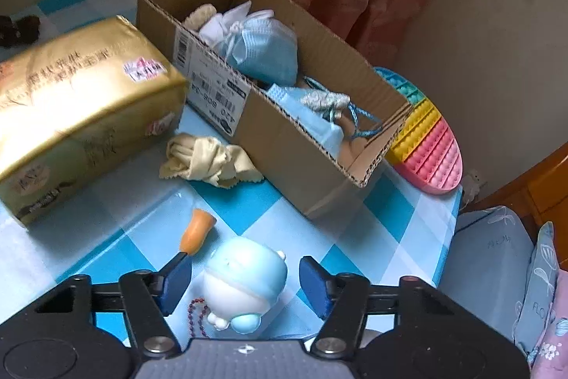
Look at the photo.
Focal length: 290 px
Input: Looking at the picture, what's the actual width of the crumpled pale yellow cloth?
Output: About 1.2 inches.
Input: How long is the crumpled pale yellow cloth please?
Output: My estimate is 2.6 inches.
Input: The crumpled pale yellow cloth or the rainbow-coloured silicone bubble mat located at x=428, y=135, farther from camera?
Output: That would be the rainbow-coloured silicone bubble mat.
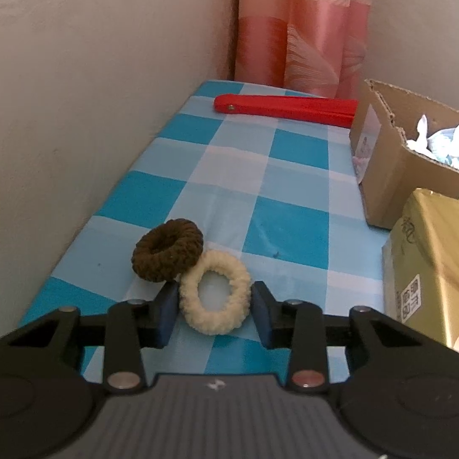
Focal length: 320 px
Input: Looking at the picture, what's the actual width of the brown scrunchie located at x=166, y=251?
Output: About 1.7 inches.
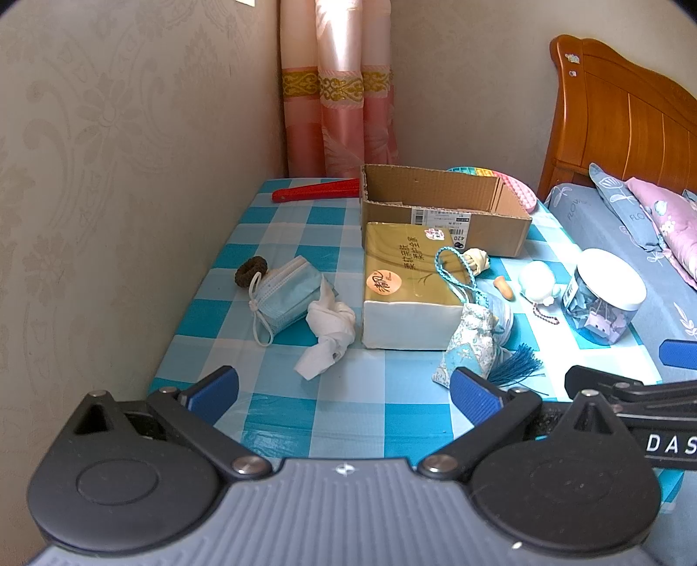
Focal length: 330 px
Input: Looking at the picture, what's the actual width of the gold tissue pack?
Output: About 2.9 inches.
